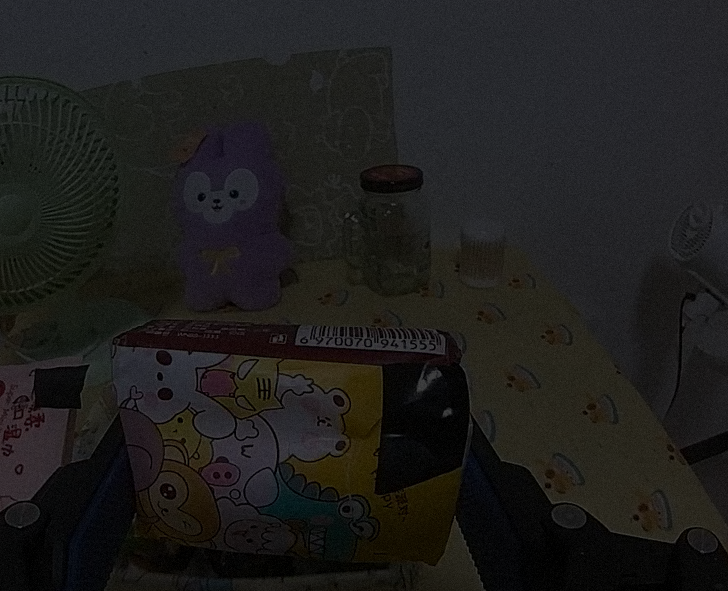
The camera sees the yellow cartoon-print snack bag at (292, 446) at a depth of 9.4 centimetres.
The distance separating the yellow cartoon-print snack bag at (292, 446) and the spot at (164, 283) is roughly 59.7 centimetres.
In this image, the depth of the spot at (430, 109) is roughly 60.4 centimetres.
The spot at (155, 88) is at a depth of 54.3 centimetres.
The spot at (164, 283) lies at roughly 63.2 centimetres from the camera.
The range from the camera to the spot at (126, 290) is 62.1 centimetres.
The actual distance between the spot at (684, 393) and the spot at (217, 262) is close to 104.1 centimetres.
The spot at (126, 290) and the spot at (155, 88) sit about 27.4 centimetres from each other.
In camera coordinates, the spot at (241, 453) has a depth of 9.3 centimetres.
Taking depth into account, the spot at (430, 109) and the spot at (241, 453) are 58.8 centimetres apart.
